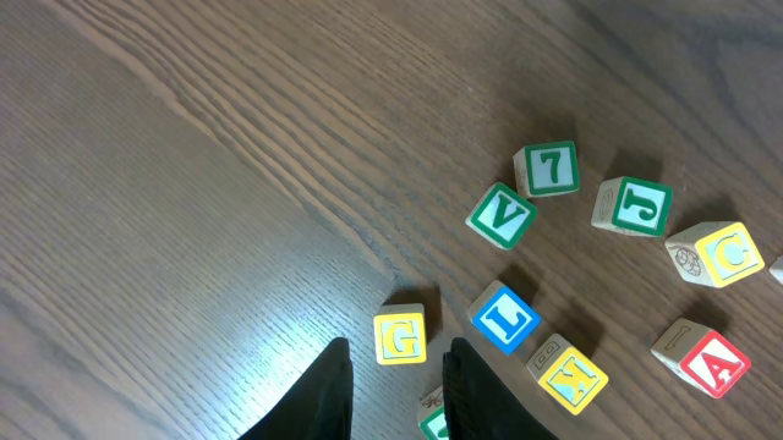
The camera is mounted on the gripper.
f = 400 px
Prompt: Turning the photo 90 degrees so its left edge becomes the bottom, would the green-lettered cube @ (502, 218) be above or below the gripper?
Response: Above.

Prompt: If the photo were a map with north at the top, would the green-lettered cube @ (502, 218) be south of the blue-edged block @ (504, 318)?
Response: No.

